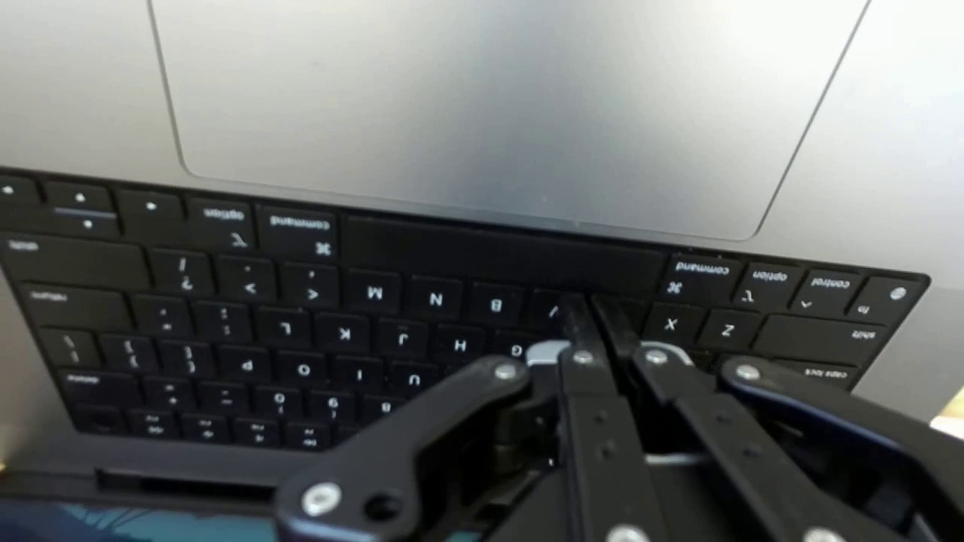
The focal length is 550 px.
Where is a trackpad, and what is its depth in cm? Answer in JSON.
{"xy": [482, 113], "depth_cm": 13.9}
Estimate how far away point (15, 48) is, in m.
0.130
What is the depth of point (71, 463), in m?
0.219
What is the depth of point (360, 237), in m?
0.159
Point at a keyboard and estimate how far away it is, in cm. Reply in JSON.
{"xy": [347, 330], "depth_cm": 17.9}
